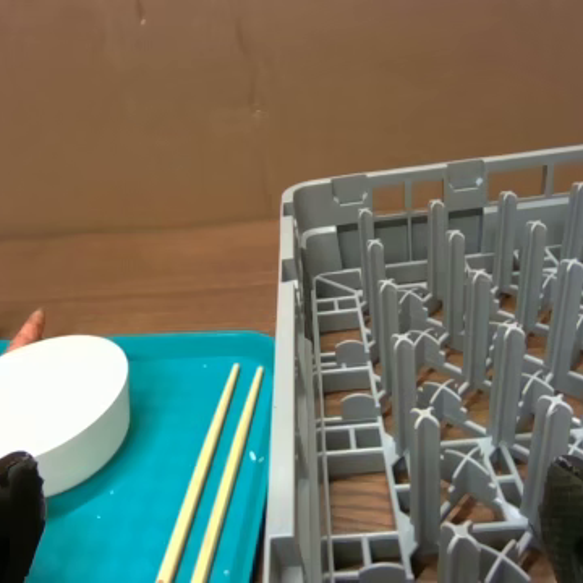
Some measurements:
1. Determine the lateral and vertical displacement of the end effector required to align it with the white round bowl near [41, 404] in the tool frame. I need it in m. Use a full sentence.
The in-plane displacement from the gripper axis to the white round bowl near [41, 404] amounts to 0.164 m left and 0.139 m down.
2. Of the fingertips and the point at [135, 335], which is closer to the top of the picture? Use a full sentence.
The point at [135, 335] is closer to the top edge than the fingertips.
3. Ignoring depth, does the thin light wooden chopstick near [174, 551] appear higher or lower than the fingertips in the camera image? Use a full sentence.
The thin light wooden chopstick near [174, 551] is lower in the camera image.
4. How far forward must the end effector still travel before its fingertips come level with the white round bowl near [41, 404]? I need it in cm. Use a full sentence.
Only counting the approach direction, the white round bowl near [41, 404] is forward of the fingertip plane by 20.7 cm.
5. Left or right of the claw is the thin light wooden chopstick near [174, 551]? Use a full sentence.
The thin light wooden chopstick near [174, 551] lies to the gripper's left.
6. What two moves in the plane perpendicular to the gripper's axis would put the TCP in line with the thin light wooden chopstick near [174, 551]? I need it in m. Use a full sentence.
To center the thin light wooden chopstick near [174, 551] on the tool axis, the gripper moves 0.060 m left and 0.161 m down.
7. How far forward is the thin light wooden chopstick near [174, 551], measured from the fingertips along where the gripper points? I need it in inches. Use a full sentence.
The forward offset of the thin light wooden chopstick near [174, 551] from the gripper's fingertips along the approach axis is 4.5 in.
